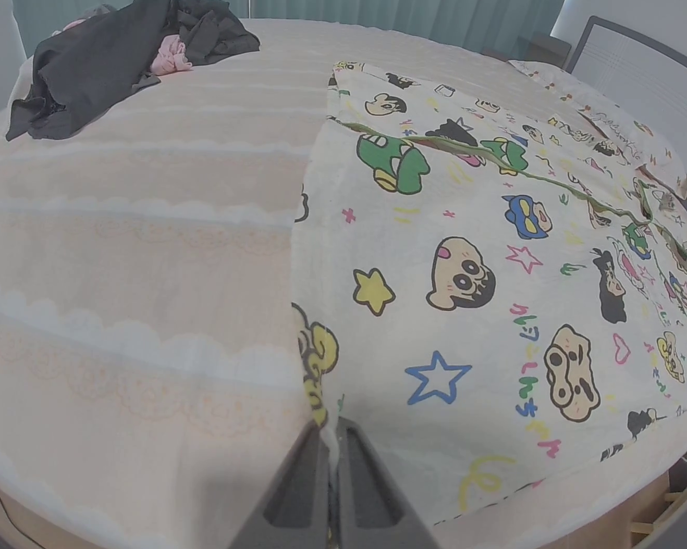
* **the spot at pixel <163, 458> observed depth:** 7.0 cm.
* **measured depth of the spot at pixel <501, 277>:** 13.6 cm.
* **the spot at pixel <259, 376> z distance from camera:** 9.1 cm.
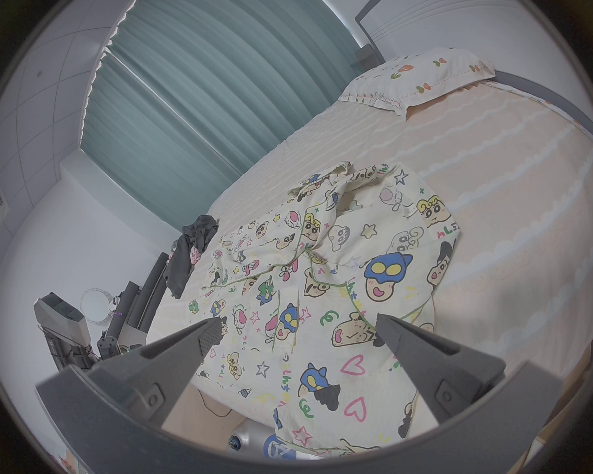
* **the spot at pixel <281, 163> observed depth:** 73.4 cm.
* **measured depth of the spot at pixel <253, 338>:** 23.0 cm.
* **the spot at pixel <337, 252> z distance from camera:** 22.1 cm.
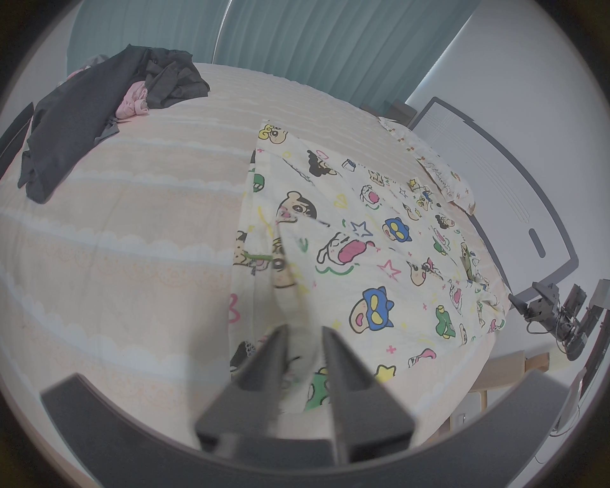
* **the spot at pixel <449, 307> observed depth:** 18.3 cm.
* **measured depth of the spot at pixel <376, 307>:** 13.7 cm.
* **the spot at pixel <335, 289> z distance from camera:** 12.7 cm.
